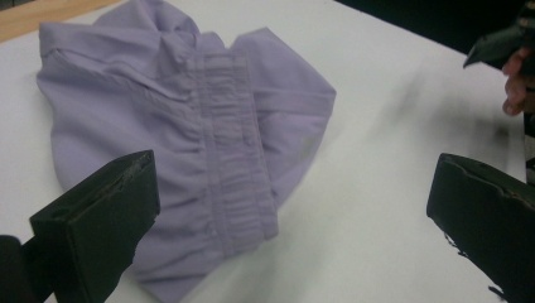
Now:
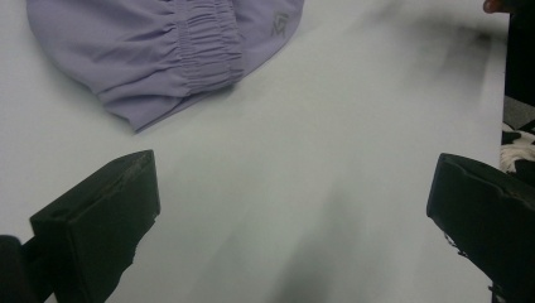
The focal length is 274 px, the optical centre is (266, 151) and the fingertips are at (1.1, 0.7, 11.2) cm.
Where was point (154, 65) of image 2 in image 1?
[190, 245]
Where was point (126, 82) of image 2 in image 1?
[162, 264]
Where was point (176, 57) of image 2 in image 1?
[211, 233]
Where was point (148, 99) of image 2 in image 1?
[183, 279]
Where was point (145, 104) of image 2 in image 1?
[180, 282]
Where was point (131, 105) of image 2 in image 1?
[167, 285]
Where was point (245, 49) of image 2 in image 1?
[273, 183]
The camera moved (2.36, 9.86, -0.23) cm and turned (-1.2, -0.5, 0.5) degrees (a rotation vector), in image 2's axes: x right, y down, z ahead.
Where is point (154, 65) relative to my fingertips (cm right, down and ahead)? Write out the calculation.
Match in image 1: (190, 245)
Lens distortion: small
Without the rotation = (190, 245) rotated by (1.2, 0.5, -0.5) degrees = (194, 239)
Disparity in y = 239 − 65 = 174 px
Pixels from centre = 239 − 151 = 88 px
Depth = (focal length × move down − pixels from centre × move ahead) / disparity = (274 × 9.86 − 88 × (-0.23)) / 174 = (2701.64 − (-20.24)) / 174 = 2721.88 / 174 = 15.6 cm
Right of the camera = (x − centre x) × depth / focal length = (154 − 266) × 15.6 / 274 = -6.4 cm
Down from the camera = (y − centre y) × depth / focal length = (65 − 151) × 15.6 / 274 = -4.9 cm
Offset = (right, down, depth) − fingertips = (-6.4, -4.9, 15.6) − (1.1, 0.7, 11.2) = (-7.5, -5.6, 4.4) cm
Between the fingers? no
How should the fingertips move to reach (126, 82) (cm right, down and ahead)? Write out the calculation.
Match in image 1: (162, 264)
Lens distortion: small
Without the rotation = (162, 264) rotated by (1.2, 0.5, -0.5) degrees = (167, 258)
Disparity in y = 258 − 82 = 176 px
Pixels from centre = 258 − 151 = 107 px
Depth = (focal length × move down − pixels from centre × move ahead) / disparity = (274 × 9.86 − 107 × (-0.23)) / 176 = (2701.64 − (-24.61)) / 176 = 2726.25 / 176 = 15.5 cm
Right of the camera = (x − centre x) × depth / focal length = (126 − 266) × 15.5 / 274 = -7.9 cm
Down from the camera = (y − centre y) × depth / focal length = (82 − 151) × 15.5 / 274 = -3.9 cm
Offset = (right, down, depth) − fingertips = (-7.9, -3.9, 15.5) − (1.1, 0.7, 11.2) = (-9.0, -4.6, 4.3) cm
Between the fingers? no
